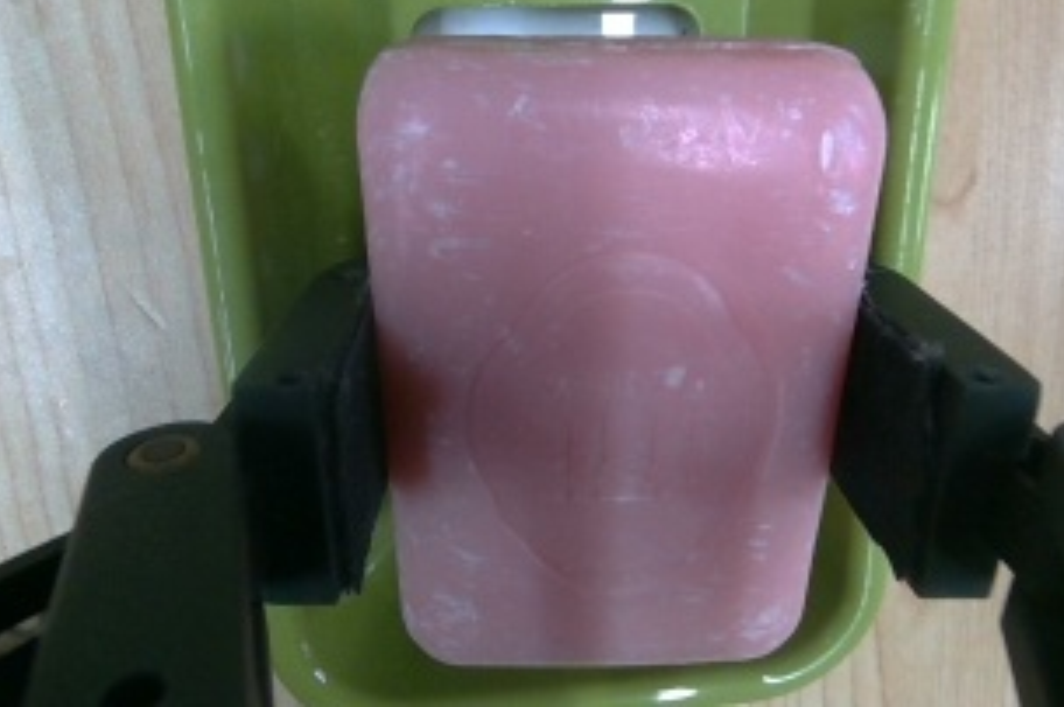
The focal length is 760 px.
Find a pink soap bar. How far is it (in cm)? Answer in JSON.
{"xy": [624, 187], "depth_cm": 6.5}
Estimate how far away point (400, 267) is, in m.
0.07
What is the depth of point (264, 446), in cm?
6.4
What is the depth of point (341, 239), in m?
0.11
